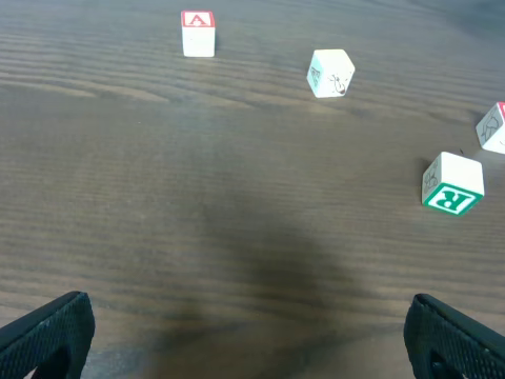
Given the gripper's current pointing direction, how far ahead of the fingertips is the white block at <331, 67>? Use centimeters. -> 24.2 cm.
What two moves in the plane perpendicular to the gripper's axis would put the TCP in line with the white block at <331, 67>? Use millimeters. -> 74 mm right, then 37 mm up.
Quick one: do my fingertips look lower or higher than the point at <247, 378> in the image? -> Higher.
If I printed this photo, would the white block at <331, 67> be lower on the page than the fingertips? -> No.
